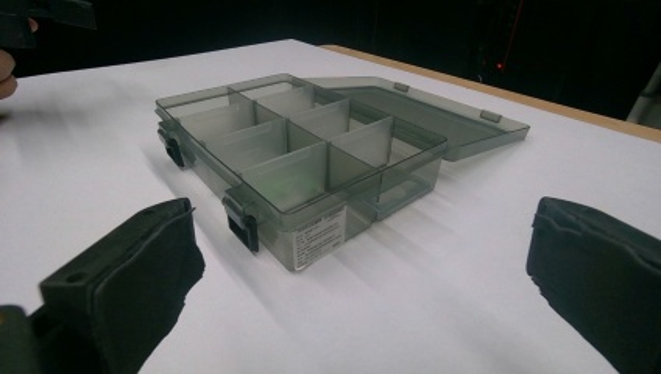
Prompt: Tell me if the spot at [635, 248] is nearer to the camera than 6 inches. Return a boolean.
Response: True

Prompt: Figure out whether the spot at [370, 209] or the spot at [494, 47] is nearer the camera.
Response: The spot at [370, 209]

Prompt: Estimate the camera's range to the spot at [45, 137].
Response: About 12.2 inches

Prompt: how far away is the spot at [494, 47] from the spot at [144, 100]
Response: About 73.8 inches

Prompt: What is the distance between the spot at [370, 209] and the spot at [452, 24], measured point to point?
Response: About 60.5 inches

Prompt: What's nearer the camera in this picture, the spot at [635, 111] or the spot at [144, 100]?
Response: The spot at [144, 100]

Prompt: Tell me the distance between the camera and the spot at [452, 24].
Response: About 57.2 inches

